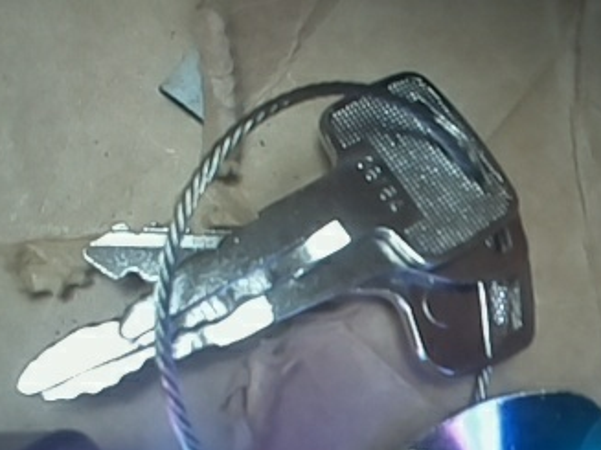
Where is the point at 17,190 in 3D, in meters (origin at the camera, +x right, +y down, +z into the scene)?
(-0.034, -0.004, 0.074)

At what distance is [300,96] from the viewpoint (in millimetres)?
81

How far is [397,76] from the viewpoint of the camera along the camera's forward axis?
8.4 centimetres

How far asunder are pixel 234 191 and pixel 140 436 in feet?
0.104

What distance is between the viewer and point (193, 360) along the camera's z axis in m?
0.073

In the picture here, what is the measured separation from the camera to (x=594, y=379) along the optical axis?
0.269 feet

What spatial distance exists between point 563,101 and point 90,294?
0.070m

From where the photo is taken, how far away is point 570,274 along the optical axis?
0.276 ft

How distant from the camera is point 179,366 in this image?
0.239 feet

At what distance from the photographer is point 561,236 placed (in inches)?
3.33

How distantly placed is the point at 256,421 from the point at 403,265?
2.7cm

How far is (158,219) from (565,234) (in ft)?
0.184

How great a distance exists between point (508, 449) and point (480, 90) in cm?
4.9

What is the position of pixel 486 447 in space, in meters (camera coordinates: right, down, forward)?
(0.024, 0.029, 0.075)

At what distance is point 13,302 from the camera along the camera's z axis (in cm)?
7.1

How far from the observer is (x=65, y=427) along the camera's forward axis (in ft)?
0.229

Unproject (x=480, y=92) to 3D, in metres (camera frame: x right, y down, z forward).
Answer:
(0.025, -0.019, 0.086)
